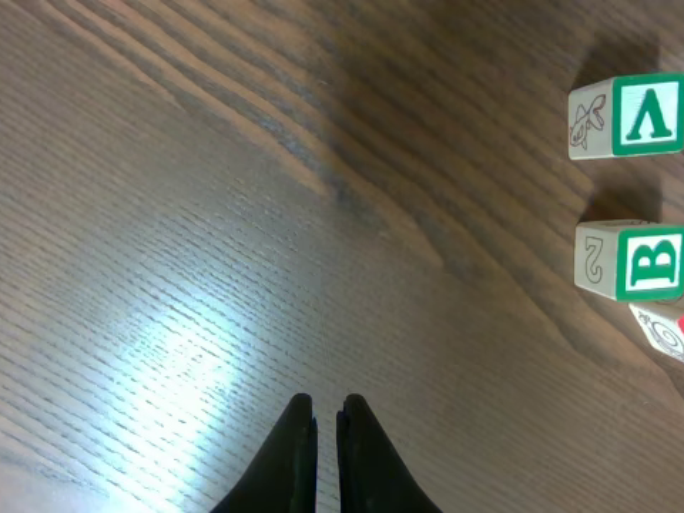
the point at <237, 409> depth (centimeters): 22.1
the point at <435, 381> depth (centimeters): 22.7
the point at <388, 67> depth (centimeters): 20.1
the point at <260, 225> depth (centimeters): 20.7
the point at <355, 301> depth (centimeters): 21.7
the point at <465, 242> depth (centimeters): 21.6
